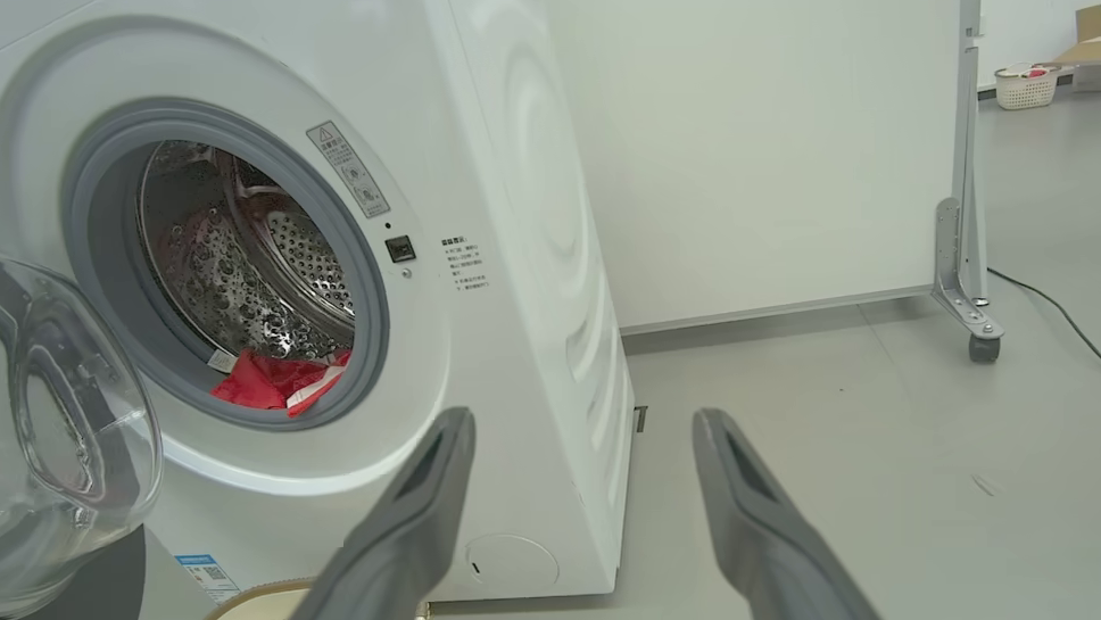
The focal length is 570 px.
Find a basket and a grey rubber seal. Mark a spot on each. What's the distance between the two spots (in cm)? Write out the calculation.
Basket: at (1024, 91), depth: about 185.8 cm
Grey rubber seal: at (170, 353), depth: about 57.0 cm
Gap across the image: about 220.4 cm
Depth gap = 185.8 - 57.0 = 128.8 cm
Straight-line distance = sqrt(gap across the image^2 + depth gap^2) = sqrt(220.4^2 + 128.8^2) = 255.3 cm
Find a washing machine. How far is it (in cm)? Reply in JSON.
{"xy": [261, 142], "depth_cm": 41.0}
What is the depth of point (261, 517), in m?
0.620
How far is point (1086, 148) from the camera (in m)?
1.372
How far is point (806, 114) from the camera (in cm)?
83.3
